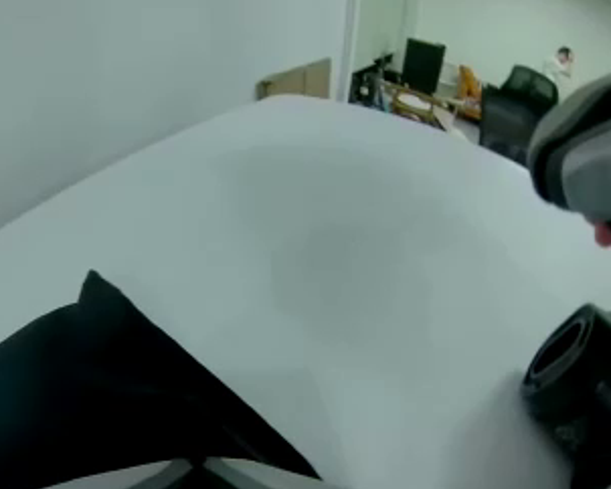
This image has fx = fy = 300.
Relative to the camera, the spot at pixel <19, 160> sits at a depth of 28 cm.
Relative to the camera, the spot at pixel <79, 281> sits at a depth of 18 cm.
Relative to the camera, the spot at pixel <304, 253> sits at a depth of 24 cm.
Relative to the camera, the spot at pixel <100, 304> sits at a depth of 16 cm.
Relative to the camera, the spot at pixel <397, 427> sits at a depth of 15 cm.
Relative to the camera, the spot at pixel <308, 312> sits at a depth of 20 cm.
